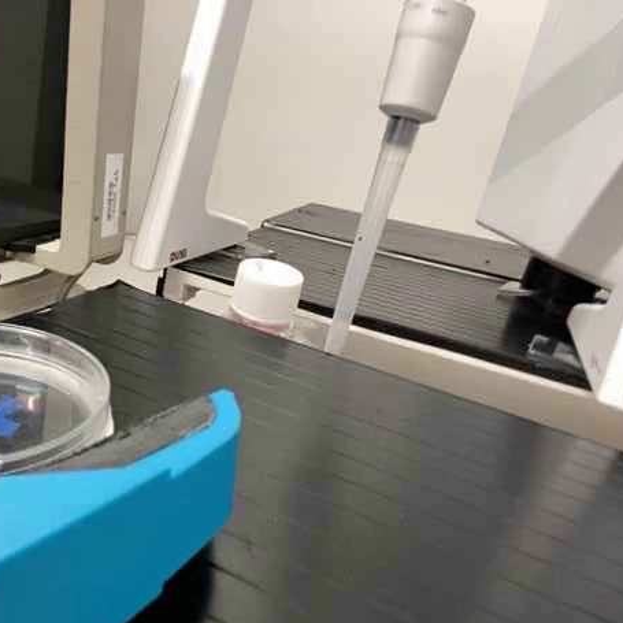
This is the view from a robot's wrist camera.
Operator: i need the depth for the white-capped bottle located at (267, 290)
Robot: approximately 345 mm
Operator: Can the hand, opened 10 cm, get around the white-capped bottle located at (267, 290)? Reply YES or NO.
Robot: YES
